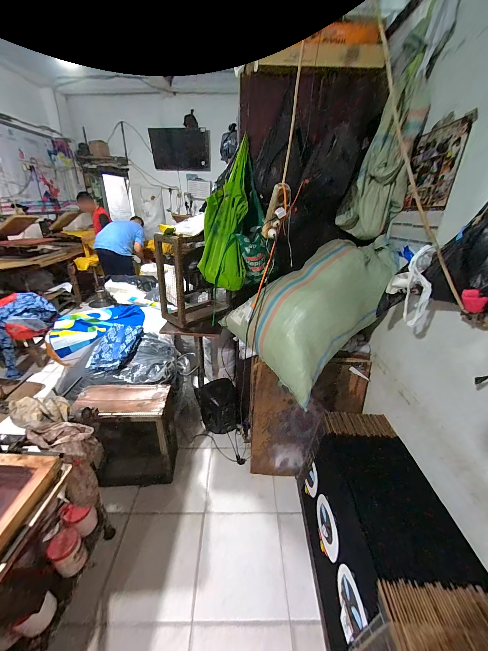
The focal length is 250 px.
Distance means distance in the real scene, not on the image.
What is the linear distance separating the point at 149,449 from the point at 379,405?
133.2cm

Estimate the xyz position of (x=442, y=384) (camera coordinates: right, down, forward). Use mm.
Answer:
(714, 214, 902)

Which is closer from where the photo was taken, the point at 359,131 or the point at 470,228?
the point at 470,228

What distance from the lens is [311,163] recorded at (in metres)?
1.195

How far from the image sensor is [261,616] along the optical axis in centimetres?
105.3

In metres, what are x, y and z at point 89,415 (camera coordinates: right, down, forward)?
(-0.642, 0.377, 1.045)

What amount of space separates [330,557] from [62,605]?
1.047m

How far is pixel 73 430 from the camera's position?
0.947 meters

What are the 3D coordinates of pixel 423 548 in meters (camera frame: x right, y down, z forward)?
(0.577, 0.717, 0.808)

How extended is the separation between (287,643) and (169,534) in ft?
2.208

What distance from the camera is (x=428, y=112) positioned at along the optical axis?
1039 millimetres

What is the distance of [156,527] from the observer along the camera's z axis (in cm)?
133.3

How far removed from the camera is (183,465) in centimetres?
163.0

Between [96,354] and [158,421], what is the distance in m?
0.682

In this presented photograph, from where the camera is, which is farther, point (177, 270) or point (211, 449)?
point (211, 449)

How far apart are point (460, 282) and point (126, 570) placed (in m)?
1.820

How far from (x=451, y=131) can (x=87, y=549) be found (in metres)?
2.221

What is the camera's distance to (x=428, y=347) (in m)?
1.036

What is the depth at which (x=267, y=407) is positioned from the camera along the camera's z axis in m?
1.405

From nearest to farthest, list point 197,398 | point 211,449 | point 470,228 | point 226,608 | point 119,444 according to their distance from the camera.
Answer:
point 470,228, point 226,608, point 119,444, point 211,449, point 197,398

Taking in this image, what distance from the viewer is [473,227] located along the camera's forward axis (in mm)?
722

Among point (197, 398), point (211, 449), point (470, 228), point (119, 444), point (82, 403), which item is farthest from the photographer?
point (197, 398)

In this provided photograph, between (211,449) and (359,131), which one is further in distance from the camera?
(211,449)
